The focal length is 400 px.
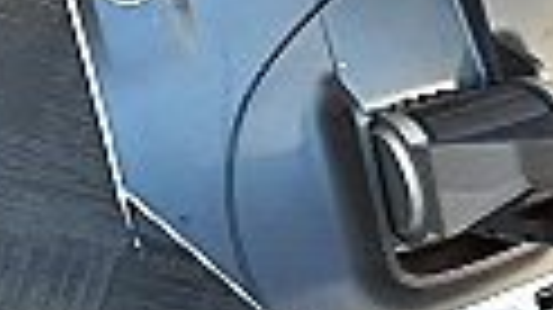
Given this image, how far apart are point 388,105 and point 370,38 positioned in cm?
8.0

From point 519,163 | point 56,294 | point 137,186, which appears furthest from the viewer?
point 56,294

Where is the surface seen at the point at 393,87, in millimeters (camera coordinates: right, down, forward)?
(133, -76, 451)

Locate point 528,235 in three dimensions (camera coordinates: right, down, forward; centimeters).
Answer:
(17.1, 5.5, 26.0)

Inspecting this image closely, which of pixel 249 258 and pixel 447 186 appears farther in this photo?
pixel 249 258

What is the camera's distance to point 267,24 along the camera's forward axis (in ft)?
1.344

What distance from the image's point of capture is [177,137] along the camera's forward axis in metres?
0.387

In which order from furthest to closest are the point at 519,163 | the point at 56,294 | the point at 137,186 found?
1. the point at 56,294
2. the point at 137,186
3. the point at 519,163

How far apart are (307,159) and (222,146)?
0.085 m

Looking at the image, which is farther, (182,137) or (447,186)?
(182,137)

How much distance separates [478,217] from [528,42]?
0.291 meters

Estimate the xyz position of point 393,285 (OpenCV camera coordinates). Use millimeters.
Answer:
(121, 135, 405)

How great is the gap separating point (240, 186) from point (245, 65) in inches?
4.70

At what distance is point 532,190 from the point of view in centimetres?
25.7

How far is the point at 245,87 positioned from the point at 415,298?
0.917ft

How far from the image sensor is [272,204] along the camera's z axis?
394mm

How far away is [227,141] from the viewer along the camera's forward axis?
393 millimetres

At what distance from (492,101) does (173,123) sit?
0.302 metres

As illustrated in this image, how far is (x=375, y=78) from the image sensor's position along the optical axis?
44.9cm

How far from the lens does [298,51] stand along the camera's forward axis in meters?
0.413

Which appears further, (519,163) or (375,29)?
(375,29)

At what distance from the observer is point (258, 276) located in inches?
15.18

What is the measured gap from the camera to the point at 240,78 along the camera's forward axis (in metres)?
0.401
